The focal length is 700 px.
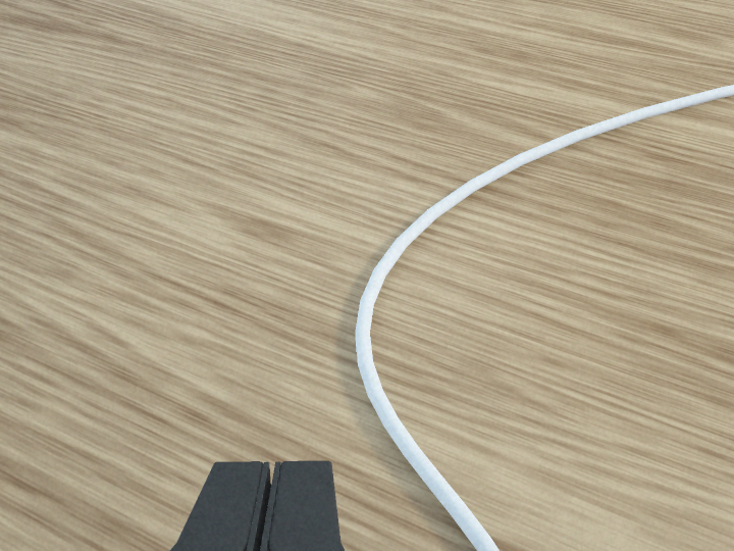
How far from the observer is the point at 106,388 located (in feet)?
0.735

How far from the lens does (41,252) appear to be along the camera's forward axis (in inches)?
10.61

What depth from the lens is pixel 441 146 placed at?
0.320 meters

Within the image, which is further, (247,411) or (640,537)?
(247,411)

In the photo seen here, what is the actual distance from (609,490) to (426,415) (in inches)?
2.22

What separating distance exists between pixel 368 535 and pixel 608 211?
0.169 m

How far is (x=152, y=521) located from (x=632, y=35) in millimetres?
360

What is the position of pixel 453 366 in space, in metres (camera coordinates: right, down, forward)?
(0.029, 0.030, 0.230)

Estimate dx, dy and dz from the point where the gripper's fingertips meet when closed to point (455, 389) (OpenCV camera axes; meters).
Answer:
(0.045, 0.000, 0.101)

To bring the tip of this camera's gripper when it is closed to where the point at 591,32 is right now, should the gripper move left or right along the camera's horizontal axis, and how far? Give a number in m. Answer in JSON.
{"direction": "right", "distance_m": 0.146}

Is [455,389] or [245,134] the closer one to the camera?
[455,389]

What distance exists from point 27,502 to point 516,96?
278 millimetres

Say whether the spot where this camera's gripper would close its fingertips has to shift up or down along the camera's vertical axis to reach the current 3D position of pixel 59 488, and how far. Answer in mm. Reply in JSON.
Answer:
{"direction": "down", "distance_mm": 24}

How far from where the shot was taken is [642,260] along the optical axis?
0.874 feet

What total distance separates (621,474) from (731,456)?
0.035 metres

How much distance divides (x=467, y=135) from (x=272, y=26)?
0.152 meters

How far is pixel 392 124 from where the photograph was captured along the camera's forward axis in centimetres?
33.3

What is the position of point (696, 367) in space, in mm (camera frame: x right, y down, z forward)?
(109, 30, 230)

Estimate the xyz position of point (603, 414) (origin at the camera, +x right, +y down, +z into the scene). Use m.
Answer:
(0.074, 0.043, 0.217)

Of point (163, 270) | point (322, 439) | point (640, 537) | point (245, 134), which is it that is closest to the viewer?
point (640, 537)

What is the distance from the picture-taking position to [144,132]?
1.077ft

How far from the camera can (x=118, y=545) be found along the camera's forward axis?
18.8 centimetres

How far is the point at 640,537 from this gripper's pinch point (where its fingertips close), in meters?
0.118

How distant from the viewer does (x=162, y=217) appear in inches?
11.19

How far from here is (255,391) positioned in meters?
0.223

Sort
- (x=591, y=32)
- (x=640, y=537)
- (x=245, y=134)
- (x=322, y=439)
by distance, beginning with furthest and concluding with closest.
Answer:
1. (x=591, y=32)
2. (x=245, y=134)
3. (x=322, y=439)
4. (x=640, y=537)

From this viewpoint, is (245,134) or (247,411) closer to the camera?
(247,411)
